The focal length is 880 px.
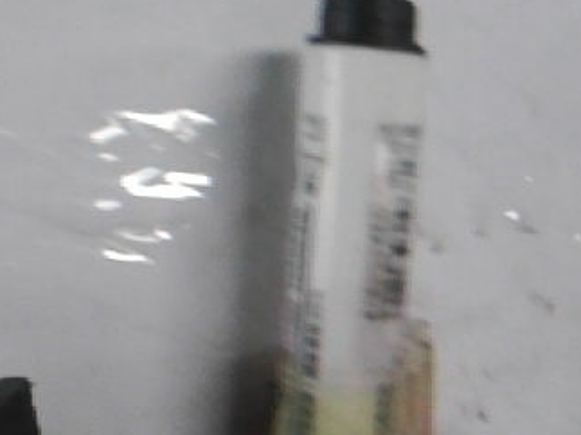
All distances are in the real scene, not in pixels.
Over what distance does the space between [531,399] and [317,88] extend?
8.2cm

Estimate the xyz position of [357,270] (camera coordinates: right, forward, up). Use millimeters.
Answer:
(9, 115, -7)

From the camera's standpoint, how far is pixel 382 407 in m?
0.12

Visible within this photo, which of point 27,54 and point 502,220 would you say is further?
point 502,220

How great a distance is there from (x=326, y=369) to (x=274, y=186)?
1.24 inches

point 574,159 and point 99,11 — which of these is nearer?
point 99,11

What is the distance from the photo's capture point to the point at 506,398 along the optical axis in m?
0.16

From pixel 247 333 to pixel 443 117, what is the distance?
0.05m

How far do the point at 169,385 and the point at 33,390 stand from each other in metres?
0.02

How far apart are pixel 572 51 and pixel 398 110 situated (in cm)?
5.3

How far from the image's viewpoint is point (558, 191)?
6.11 inches

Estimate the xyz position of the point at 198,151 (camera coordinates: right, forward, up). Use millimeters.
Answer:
(-13, 129, 10)

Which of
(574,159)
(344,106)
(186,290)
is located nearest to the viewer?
(344,106)

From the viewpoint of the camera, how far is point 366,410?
11.8 centimetres

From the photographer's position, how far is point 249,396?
140 millimetres

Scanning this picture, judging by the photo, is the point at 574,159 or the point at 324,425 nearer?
the point at 324,425

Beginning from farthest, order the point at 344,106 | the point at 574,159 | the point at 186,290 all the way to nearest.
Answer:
the point at 574,159 → the point at 186,290 → the point at 344,106

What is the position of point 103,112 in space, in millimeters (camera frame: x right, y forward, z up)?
(-26, 123, 14)

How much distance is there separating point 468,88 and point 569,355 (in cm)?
5.5

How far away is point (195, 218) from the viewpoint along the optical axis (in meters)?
0.13

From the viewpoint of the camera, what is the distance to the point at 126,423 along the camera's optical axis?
133mm

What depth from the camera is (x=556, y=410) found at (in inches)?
6.51

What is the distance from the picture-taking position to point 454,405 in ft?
0.51
